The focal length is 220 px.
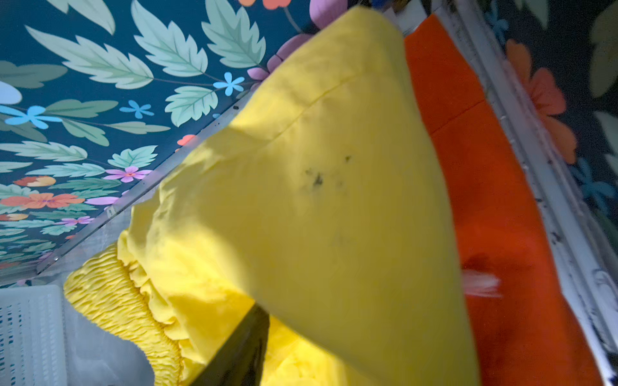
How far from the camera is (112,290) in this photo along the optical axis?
5.19 inches

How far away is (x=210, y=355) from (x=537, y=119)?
0.250 m

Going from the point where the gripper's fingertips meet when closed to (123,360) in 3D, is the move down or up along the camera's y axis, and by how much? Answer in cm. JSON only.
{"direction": "down", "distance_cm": 23.0}

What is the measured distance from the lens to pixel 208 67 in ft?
0.710

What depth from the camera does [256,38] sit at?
20.3 centimetres

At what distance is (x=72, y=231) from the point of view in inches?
19.44

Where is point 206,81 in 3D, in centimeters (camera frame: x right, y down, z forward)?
(-12.6, -10.5, 23.1)

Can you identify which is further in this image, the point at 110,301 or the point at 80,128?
the point at 80,128

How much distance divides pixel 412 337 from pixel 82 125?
0.353m

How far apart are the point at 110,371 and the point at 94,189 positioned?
0.312 metres

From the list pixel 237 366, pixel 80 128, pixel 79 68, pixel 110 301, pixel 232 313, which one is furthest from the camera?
pixel 80 128

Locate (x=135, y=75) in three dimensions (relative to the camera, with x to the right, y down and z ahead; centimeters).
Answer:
(-17.5, -9.7, 20.0)

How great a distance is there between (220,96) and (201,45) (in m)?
0.068

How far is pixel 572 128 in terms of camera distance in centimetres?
14.4

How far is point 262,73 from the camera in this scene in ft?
0.805

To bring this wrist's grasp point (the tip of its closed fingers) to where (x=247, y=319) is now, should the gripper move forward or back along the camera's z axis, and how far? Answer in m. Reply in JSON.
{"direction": "back", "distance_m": 0.028}

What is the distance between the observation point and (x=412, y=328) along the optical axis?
0.070m

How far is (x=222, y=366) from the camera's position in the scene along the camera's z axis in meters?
0.062

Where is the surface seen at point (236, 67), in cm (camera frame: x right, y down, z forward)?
(-9.2, -11.8, 22.6)

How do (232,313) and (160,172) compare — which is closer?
(232,313)

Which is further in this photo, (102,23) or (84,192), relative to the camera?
(84,192)

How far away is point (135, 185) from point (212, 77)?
0.294 m

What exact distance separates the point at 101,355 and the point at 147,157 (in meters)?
0.385

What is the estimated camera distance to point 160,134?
0.288 meters

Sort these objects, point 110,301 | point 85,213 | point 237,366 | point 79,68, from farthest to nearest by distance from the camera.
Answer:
point 85,213 > point 79,68 > point 110,301 > point 237,366

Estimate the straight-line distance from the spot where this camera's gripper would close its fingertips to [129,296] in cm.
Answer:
12.8

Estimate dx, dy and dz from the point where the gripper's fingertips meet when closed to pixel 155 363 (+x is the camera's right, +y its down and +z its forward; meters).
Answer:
(-0.126, 0.075, 0.068)
